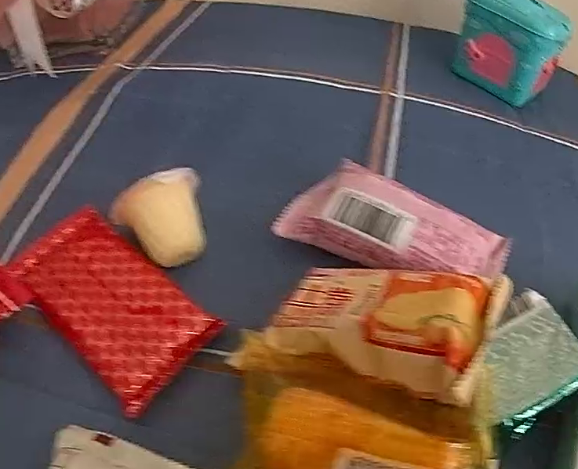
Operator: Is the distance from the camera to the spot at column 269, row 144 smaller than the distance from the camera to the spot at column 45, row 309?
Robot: Nope.
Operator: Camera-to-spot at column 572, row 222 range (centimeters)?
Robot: 27.7
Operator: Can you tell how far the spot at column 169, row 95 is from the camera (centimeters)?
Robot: 33.7
